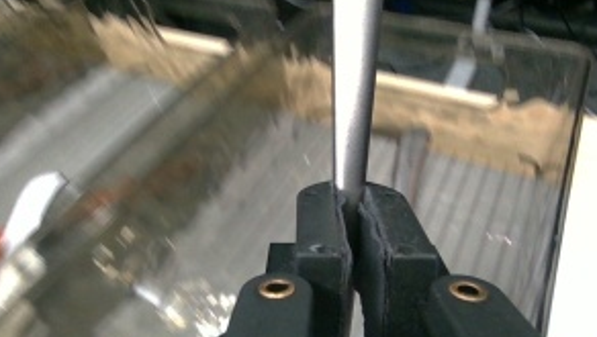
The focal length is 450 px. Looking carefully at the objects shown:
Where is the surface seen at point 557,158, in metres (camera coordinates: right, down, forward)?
(0.124, -0.005, 0.211)

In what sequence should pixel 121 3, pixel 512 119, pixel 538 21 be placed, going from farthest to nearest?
pixel 538 21 > pixel 121 3 > pixel 512 119

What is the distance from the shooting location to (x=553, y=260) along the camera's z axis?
0.14 metres

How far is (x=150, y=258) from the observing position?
20.5 centimetres

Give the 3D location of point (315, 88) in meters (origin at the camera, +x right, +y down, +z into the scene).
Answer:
(0.012, -0.053, 0.299)

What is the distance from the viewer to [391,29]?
0.827 feet

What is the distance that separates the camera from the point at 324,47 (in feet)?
0.94

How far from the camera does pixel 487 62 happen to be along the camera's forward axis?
23.5 cm

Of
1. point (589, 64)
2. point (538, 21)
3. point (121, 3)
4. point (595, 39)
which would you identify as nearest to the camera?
point (589, 64)

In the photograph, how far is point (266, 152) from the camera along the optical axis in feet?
0.89

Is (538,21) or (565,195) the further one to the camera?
(538,21)

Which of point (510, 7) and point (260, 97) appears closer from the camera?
point (260, 97)

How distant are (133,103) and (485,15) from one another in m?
1.40

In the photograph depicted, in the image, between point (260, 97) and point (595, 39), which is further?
point (595, 39)

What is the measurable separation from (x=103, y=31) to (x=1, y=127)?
4.10 inches

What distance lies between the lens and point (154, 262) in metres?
0.21

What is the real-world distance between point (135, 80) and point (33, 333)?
0.768ft

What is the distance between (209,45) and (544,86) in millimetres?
223

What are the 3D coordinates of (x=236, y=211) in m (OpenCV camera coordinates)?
(-0.036, 0.025, 0.254)

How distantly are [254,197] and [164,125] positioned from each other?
0.237 feet

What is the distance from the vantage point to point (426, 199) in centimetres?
25.3

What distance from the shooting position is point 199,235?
22.9cm

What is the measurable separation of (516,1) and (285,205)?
165.7 centimetres
